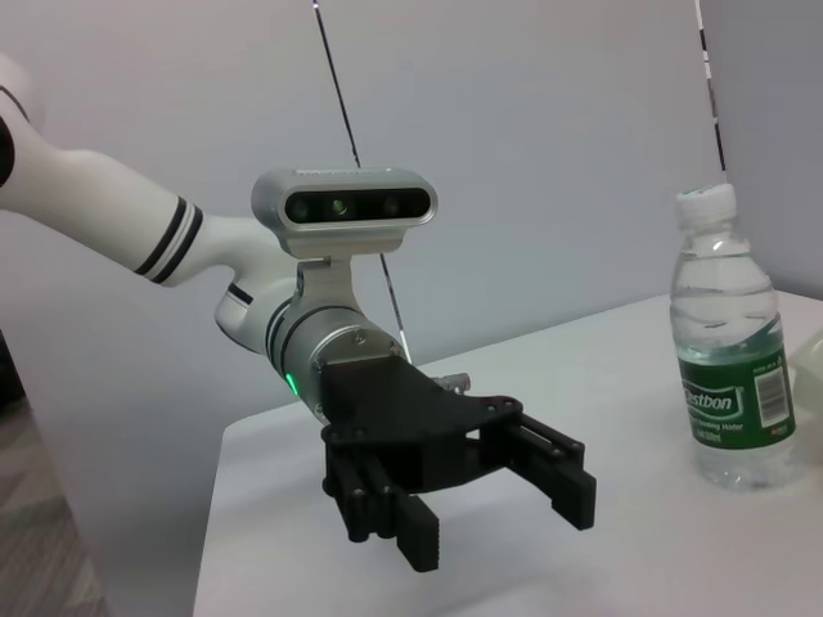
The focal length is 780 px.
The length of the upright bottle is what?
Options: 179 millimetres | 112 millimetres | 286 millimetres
179 millimetres
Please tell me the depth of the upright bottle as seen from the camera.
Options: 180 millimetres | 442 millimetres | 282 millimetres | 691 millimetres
442 millimetres
